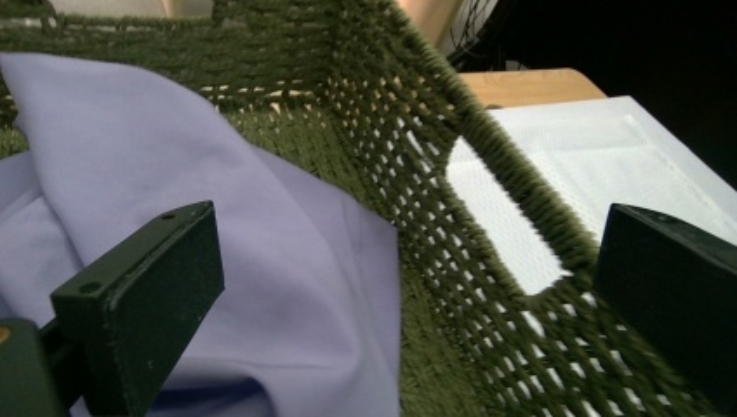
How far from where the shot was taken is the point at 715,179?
18.35 inches

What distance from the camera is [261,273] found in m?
0.15

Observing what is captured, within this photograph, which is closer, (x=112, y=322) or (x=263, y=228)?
(x=112, y=322)

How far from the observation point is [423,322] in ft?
0.75

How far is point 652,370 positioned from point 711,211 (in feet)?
1.32

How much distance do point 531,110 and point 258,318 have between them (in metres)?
0.40

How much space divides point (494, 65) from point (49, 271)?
5.069 ft

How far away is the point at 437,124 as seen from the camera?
199 mm

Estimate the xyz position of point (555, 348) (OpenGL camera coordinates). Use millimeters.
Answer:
(82, -61, -164)

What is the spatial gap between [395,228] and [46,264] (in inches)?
7.16

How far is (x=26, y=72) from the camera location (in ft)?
0.59

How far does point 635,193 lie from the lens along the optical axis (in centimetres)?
39.2

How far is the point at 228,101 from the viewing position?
0.28m

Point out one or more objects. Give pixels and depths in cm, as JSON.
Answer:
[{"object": "lilac cloth", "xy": [287, 261], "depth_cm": 15.6}]

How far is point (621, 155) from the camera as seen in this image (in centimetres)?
42.9

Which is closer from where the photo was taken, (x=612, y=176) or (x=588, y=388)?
(x=588, y=388)

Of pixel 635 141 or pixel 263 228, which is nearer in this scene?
pixel 263 228

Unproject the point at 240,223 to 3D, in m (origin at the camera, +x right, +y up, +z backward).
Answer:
(-0.054, -0.006, -0.158)
